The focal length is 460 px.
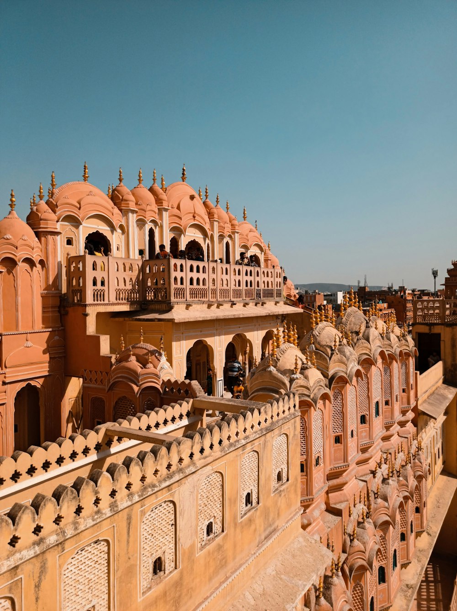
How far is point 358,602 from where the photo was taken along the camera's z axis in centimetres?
1120

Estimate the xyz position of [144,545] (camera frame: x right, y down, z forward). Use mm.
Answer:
(-1080, 3073, 5910)

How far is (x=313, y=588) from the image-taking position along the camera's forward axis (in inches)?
358

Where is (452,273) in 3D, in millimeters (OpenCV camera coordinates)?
(16654, -2377, 34281)

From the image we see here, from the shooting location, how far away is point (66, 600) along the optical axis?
496 centimetres

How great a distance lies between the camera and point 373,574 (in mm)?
11508

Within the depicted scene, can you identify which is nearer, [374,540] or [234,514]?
[234,514]

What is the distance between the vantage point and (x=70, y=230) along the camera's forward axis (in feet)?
47.9

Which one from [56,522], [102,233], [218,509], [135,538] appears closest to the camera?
[56,522]

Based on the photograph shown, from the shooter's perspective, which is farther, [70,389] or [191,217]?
[191,217]

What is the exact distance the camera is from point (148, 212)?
1748 cm

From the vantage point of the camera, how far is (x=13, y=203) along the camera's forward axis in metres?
13.0

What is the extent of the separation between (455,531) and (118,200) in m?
19.6

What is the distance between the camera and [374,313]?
751 inches

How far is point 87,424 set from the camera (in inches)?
479

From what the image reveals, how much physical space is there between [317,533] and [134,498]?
6256 millimetres

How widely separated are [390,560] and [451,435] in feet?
36.8

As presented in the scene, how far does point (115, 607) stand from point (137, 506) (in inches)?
44.3

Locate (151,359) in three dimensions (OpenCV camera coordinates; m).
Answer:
(-1.85, 1.29, 11.06)

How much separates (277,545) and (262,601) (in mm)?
1333

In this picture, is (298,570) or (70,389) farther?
(70,389)

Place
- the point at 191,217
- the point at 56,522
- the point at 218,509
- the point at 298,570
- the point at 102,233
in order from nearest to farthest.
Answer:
the point at 56,522 → the point at 218,509 → the point at 298,570 → the point at 102,233 → the point at 191,217

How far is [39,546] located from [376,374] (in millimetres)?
11758
